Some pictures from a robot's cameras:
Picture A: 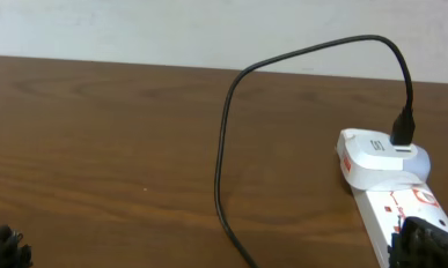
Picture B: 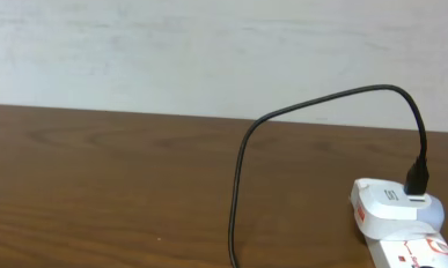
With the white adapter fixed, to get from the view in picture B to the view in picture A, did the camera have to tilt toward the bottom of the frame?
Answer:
Yes.
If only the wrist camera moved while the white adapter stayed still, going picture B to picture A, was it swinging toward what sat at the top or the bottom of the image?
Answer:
The bottom.
